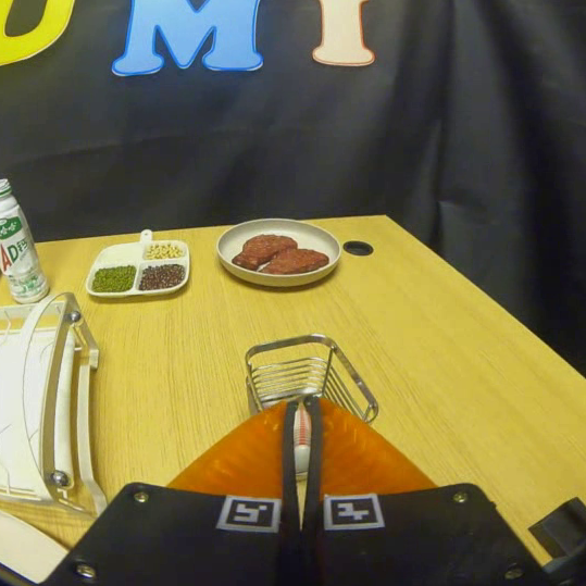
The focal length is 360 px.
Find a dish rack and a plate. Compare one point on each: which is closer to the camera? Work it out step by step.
Dish rack: pixel (306, 371), depth ≈ 36.1 cm
Plate: pixel (315, 240), depth ≈ 64.1 cm
Comparison: 36.1 < 64.1
Closer: dish rack
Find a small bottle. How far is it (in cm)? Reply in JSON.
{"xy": [11, 237], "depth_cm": 34.2}
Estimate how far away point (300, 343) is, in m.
0.294
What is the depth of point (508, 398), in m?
0.316
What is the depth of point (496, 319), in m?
0.459
